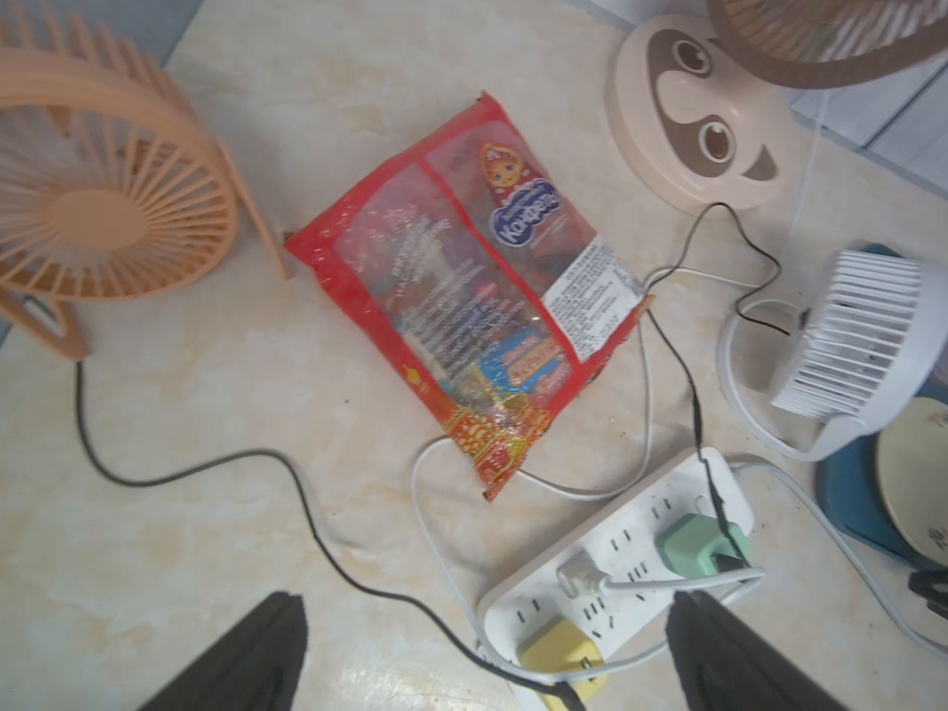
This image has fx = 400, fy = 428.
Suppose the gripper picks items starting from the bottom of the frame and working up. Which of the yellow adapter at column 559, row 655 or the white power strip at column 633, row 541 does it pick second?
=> the white power strip
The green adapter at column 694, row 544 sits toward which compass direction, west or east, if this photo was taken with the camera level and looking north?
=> east
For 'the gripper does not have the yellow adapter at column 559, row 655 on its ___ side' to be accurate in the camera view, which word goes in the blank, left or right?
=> left
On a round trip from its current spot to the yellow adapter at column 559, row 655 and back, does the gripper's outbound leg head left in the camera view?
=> no
